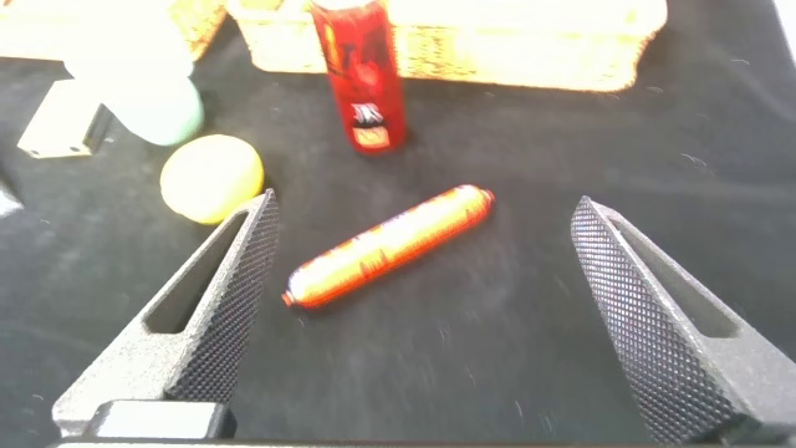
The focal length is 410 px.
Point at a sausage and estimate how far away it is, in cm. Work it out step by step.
Pixel: (388, 244)
Opposite edges: (377, 226), (398, 267)
Size in pixels = √((398 - 377)² + (267 - 226)²) = 46 px
True size ≈ 3.5 cm
Depth = focal length × true size / size in pixels = 410 × 3.5 / 46 = 31.2 cm
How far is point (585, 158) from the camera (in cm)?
34.2
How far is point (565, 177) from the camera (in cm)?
33.5
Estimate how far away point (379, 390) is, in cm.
27.2
